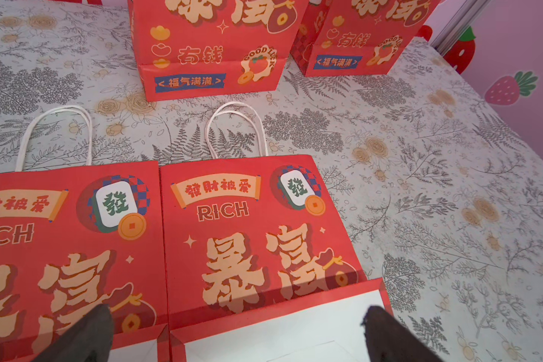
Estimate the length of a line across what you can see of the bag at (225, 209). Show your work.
Real size ≈ 19.9 cm
Edge pixels: (164, 225), (324, 184)
Size in pixels = sqrt((324 - 164)^2 + (225 - 184)^2) = 165 px
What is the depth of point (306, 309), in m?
0.228
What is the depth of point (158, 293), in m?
0.228
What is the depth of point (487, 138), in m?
0.477
